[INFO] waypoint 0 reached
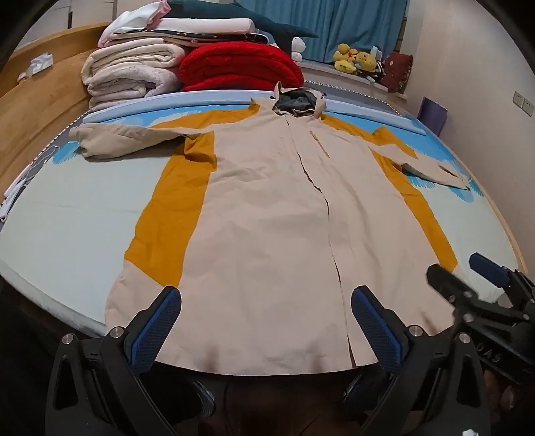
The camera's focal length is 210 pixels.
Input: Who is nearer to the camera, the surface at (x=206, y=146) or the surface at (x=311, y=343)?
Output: The surface at (x=311, y=343).
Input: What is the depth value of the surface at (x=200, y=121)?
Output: 53.1 centimeters.
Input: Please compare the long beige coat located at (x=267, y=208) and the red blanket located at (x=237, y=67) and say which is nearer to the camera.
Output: The long beige coat.
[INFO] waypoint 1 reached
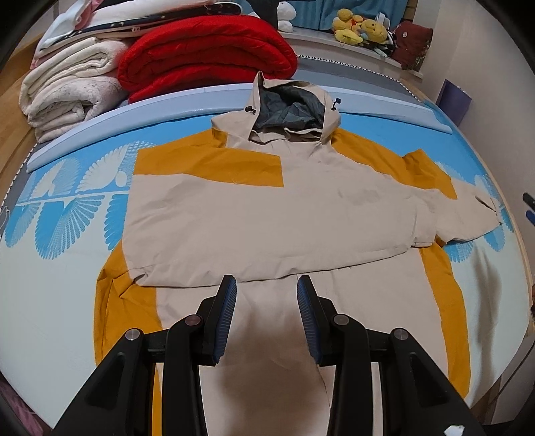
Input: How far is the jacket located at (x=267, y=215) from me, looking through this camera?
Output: 29.5 centimeters.
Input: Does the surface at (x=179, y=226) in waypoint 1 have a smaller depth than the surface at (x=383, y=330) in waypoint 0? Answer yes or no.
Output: No.
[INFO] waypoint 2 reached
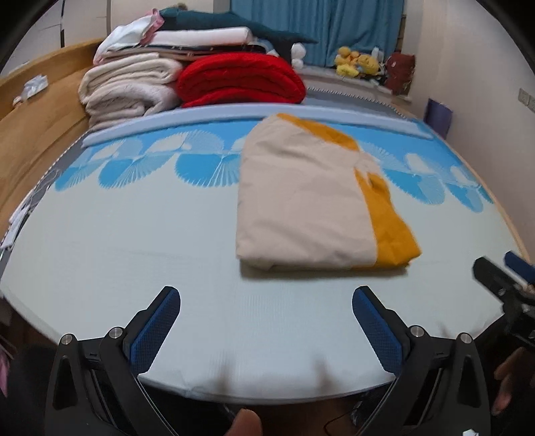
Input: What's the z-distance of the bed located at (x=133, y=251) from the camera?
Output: 32.5 centimeters.
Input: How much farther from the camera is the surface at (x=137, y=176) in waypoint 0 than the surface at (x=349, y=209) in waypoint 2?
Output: 6.6 centimeters.
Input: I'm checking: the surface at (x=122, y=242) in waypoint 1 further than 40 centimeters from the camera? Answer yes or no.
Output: No.
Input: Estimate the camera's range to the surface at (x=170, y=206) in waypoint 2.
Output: 40.3 centimeters.
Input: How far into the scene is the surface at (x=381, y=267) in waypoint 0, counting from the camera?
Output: 27.2 centimeters.
